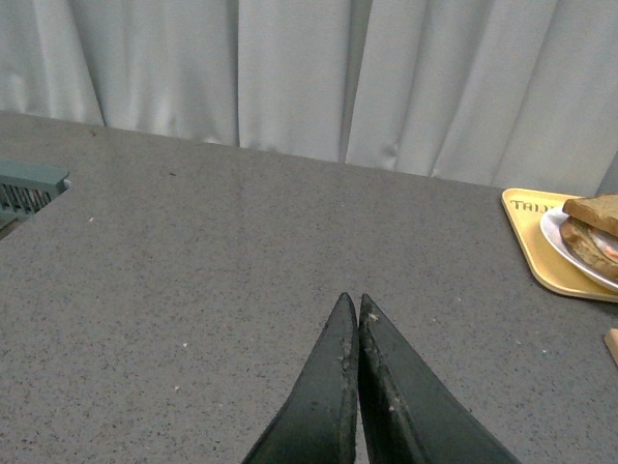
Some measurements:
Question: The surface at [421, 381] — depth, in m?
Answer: About 0.069 metres

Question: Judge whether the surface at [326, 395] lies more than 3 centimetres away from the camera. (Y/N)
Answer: Y

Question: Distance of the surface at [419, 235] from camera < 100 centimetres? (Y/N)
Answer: Y

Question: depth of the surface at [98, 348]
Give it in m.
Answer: About 0.364 metres

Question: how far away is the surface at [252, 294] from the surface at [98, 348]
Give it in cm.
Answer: About 14.8 centimetres

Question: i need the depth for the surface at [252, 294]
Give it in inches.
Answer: About 17.0 inches

